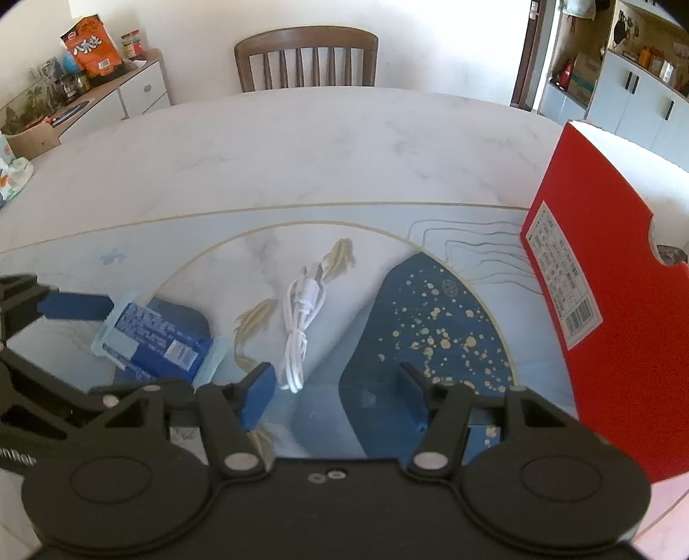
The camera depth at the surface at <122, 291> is 20.1 centimetres.
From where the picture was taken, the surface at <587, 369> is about 14.3 centimetres away.
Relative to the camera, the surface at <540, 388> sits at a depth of 15.7 centimetres.
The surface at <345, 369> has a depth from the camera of 17.0 centimetres.
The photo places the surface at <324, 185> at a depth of 26.3 centimetres.
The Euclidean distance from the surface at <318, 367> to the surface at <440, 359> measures 6.9 centimetres.
